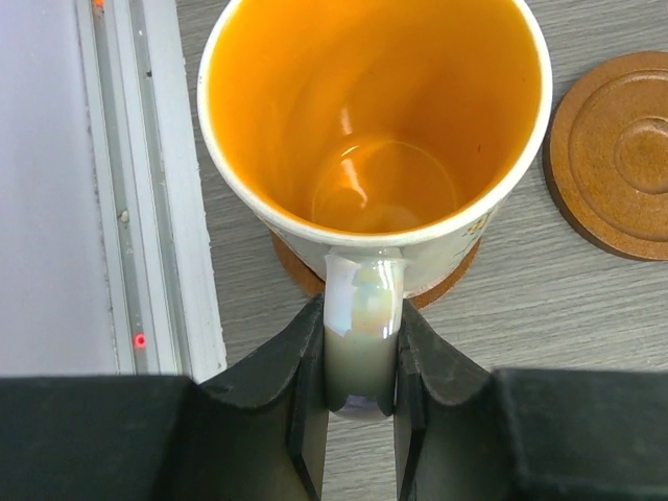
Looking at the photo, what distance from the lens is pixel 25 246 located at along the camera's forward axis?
20.2cm

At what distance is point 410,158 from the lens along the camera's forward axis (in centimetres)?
17.3

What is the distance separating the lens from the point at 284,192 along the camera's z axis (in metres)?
0.148

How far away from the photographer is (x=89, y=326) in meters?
0.234

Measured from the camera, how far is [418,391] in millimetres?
77

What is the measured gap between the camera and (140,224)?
0.253 meters

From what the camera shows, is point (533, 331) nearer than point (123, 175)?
Yes

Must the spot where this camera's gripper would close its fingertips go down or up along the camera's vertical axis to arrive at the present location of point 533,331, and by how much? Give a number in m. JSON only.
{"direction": "down", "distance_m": 0.022}

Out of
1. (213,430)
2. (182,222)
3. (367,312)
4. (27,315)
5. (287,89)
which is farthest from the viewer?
(182,222)

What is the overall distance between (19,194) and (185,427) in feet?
0.683

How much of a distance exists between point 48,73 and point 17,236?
0.095 meters

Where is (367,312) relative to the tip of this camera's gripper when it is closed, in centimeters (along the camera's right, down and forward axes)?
(0.0, -0.3, -3.8)

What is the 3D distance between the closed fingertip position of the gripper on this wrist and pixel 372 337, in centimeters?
3.6

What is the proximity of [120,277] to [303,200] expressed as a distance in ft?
0.451

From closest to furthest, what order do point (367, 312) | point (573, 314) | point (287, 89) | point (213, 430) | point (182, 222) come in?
1. point (213, 430)
2. point (367, 312)
3. point (287, 89)
4. point (573, 314)
5. point (182, 222)

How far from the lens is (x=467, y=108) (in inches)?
5.61

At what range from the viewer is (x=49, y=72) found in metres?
0.240

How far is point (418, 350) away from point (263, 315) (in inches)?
6.02

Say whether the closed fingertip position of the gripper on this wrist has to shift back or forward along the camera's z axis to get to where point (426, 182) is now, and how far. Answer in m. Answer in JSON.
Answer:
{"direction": "forward", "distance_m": 0.022}

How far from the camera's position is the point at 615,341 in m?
0.218

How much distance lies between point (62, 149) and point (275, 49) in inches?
6.60

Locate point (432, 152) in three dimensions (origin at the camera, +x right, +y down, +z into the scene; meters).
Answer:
(0.038, -0.037, 0.169)

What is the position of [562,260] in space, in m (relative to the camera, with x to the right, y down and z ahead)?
(0.119, 0.005, 0.225)

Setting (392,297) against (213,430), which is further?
(392,297)

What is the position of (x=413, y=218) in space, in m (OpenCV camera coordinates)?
(0.030, -0.012, 0.168)

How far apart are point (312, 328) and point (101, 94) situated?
8.85 inches

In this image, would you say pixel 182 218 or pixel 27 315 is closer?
pixel 27 315
